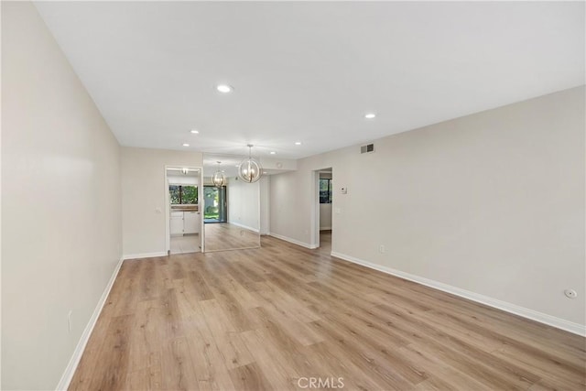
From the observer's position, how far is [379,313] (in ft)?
9.83

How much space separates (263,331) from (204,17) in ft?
8.93

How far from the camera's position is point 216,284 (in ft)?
13.0

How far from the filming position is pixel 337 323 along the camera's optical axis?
2.75 metres

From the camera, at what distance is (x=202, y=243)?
20.4ft

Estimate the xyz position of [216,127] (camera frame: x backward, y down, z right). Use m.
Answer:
(-3.94, -1.07, -1.21)

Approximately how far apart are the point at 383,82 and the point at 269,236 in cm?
706

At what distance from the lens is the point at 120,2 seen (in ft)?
4.63

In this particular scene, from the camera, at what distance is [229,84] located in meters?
2.44

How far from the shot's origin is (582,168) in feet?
8.25

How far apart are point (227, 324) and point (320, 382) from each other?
4.08 feet

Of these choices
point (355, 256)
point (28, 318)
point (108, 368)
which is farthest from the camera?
point (355, 256)

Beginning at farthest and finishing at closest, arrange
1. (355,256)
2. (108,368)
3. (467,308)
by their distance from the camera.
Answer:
(355,256) → (467,308) → (108,368)

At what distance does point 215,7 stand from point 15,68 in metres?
1.06

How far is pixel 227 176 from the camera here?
10789mm

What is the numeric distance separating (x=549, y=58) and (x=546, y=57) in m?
0.05

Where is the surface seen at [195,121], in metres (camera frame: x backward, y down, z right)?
(-3.60, -1.07, -1.41)

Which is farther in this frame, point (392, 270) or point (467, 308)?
point (392, 270)

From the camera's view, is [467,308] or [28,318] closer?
[28,318]

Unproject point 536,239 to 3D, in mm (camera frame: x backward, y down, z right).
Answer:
(-2809, 495, 2738)

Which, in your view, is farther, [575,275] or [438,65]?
[575,275]

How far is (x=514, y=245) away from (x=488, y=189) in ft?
2.40

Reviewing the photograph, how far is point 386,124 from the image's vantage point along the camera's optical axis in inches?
152
